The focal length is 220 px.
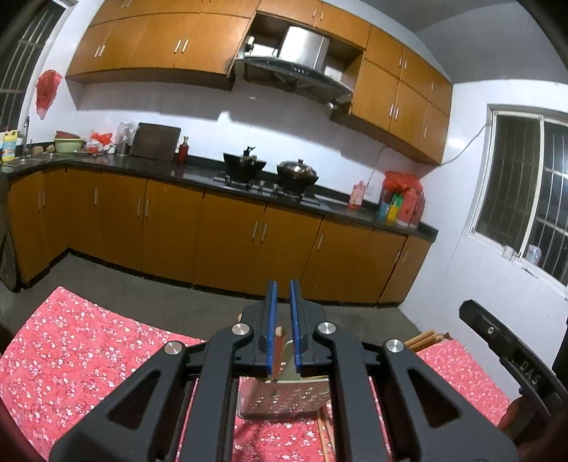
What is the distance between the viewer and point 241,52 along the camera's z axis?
1212 mm

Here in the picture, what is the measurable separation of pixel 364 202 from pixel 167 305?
189.8 cm

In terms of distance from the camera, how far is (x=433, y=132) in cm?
154.4

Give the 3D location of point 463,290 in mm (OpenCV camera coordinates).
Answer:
(1443, 474, 1262)

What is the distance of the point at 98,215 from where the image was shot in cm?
108.9

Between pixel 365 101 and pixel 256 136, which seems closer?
pixel 365 101

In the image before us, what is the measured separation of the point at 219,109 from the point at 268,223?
3.455 feet

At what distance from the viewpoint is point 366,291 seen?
5.598 feet

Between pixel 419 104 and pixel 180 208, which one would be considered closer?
pixel 180 208

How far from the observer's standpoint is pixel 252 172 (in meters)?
1.437

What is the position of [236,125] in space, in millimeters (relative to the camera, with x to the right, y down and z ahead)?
(-380, -852, 1613)

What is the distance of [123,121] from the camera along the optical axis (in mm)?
1293

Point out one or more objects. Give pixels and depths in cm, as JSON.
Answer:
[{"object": "perforated metal holder", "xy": [282, 401], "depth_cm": 22.5}]

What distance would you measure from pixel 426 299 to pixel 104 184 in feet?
8.809

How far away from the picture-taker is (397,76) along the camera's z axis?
132.0 cm

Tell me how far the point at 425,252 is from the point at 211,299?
1.840 meters

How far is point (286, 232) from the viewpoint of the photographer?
4.549 ft

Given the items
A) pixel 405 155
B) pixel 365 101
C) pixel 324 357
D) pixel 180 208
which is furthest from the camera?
pixel 405 155
